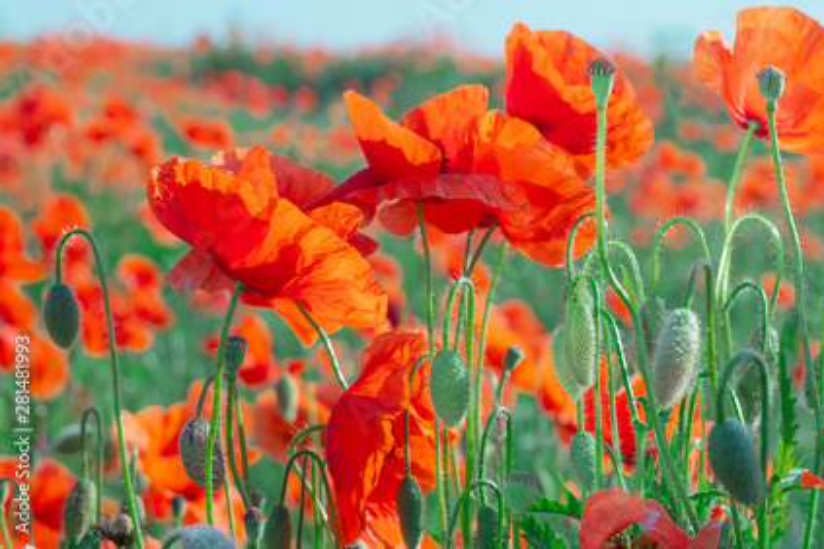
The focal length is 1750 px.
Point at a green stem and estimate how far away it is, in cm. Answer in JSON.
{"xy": [737, 174], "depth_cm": 47.4}
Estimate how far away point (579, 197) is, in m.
0.490
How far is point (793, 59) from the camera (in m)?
0.499
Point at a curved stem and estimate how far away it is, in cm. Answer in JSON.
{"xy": [217, 398], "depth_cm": 46.3}
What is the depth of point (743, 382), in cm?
47.4
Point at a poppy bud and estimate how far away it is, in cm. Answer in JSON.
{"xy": [676, 357], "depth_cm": 42.4}
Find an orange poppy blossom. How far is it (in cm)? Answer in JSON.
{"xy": [468, 174], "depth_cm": 49.4}
